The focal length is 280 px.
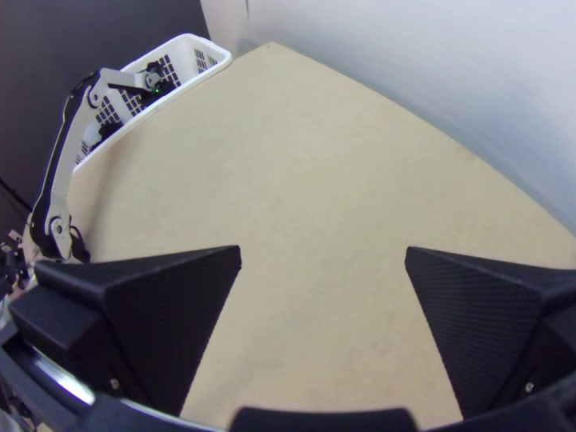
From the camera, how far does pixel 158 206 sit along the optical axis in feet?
1.460

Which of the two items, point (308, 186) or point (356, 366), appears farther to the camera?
point (308, 186)

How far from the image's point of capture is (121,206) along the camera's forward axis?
0.459m

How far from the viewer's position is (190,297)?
76 mm

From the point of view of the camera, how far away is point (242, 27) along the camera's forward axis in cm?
98.9

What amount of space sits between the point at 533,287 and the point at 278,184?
0.404 m

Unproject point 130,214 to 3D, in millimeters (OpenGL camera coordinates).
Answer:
(-293, -5, -448)

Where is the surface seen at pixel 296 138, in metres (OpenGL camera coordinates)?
(0.013, 0.138, -0.473)

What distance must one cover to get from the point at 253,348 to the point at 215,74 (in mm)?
621

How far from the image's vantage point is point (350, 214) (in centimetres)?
39.0

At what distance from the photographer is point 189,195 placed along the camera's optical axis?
44.7cm

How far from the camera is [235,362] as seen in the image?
1.035ft

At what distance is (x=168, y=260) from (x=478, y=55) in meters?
0.578

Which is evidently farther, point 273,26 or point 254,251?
point 273,26

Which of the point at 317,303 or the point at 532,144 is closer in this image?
the point at 317,303

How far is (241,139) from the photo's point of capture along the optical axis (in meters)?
0.491

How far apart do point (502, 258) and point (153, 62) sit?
1117 millimetres

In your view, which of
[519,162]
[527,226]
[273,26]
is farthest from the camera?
[273,26]

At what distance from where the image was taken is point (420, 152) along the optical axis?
423mm

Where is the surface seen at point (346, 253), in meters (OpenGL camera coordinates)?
(0.078, -0.051, -0.365)

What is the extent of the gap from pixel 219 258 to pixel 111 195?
51.4cm

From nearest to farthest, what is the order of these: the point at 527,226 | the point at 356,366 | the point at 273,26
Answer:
the point at 356,366
the point at 527,226
the point at 273,26

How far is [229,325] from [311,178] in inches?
9.87
